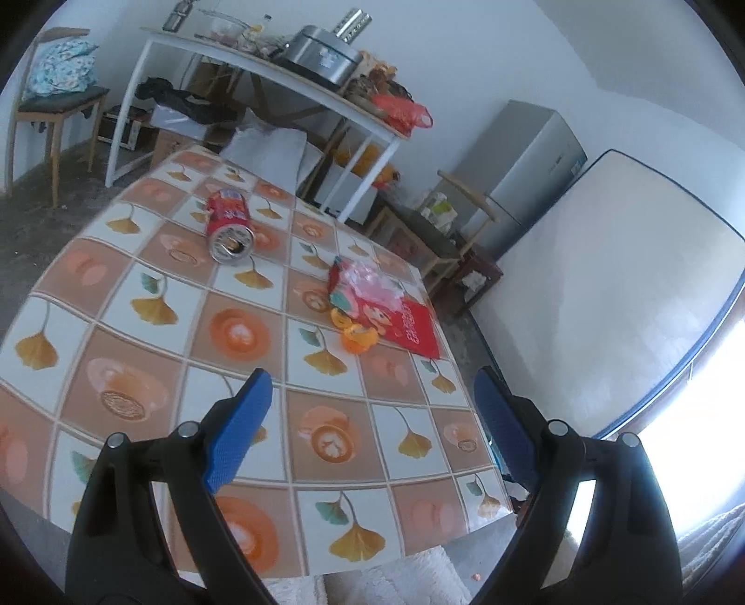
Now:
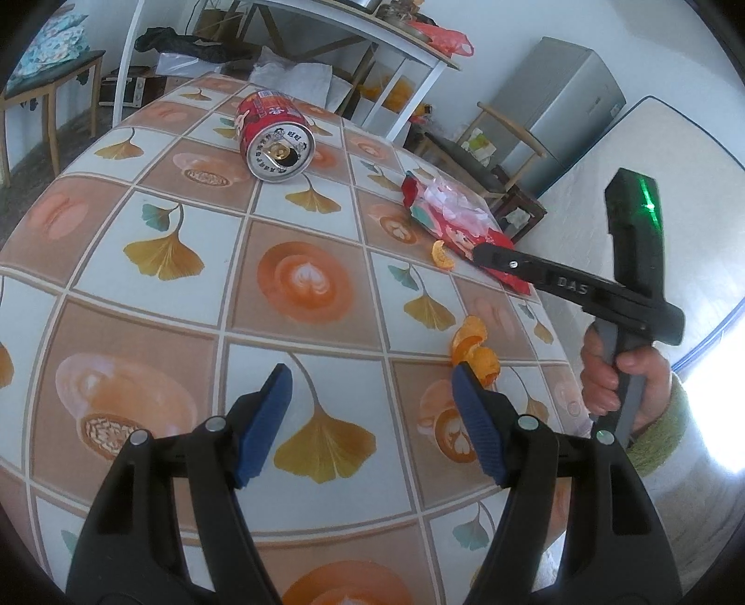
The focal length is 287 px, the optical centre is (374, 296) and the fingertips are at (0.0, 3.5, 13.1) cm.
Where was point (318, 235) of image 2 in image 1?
[252, 305]
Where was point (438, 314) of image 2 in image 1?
[333, 364]
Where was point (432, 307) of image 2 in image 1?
[328, 359]
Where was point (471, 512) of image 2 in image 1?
[333, 496]
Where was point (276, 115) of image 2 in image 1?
[229, 218]
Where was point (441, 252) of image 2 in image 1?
[340, 319]
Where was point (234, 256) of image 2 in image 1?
[196, 315]
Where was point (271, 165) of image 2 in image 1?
[225, 252]
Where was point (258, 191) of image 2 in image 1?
[216, 271]
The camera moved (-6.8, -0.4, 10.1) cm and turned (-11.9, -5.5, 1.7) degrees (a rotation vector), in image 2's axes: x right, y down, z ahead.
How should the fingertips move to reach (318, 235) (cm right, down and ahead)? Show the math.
Same point in image 1: (252, 305)
Lens distortion: too large to triangulate
Depth ≈ 21.5 cm
Right of the camera ≈ -4.3 cm
Down from the camera ≈ -4.7 cm
From the fingertips = (right, down, depth) − fingertips = (-4.3, -4.7, 21.5) − (0.0, 3.5, 13.1) = (-4.3, -8.2, 8.4) cm
Is that point where the fingertips would close? no
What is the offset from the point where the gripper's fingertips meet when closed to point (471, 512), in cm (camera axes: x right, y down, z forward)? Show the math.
Same point in image 1: (333, 496)
Lens distortion: too large to triangulate
Depth ≈ 12.8 cm
Right of the camera ≈ 5.8 cm
Down from the camera ≈ 12.9 cm
From the fingertips = (right, down, depth) − fingertips = (5.8, 12.9, 12.8) − (0.0, 3.5, 13.1) = (5.8, 9.4, -0.3) cm
Is that point where the fingertips would close? no
